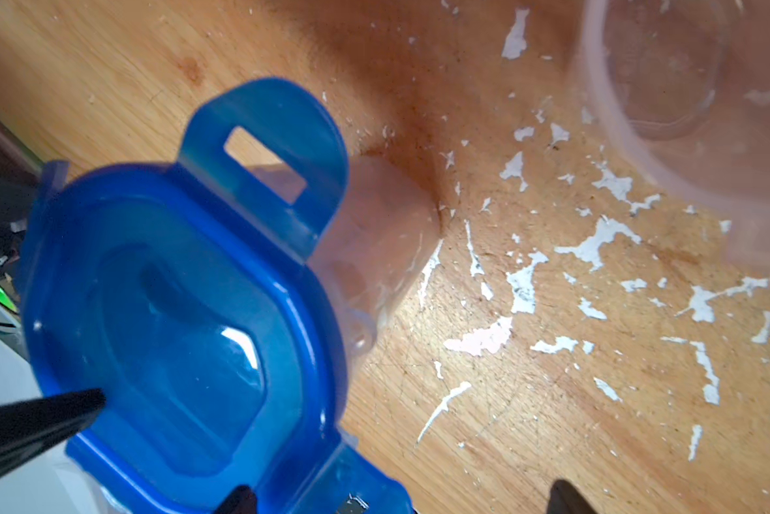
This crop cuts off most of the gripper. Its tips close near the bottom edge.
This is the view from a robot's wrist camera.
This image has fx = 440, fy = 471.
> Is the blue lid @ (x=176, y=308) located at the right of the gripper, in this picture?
no
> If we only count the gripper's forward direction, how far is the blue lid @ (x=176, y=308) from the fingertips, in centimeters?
1.8 centimeters
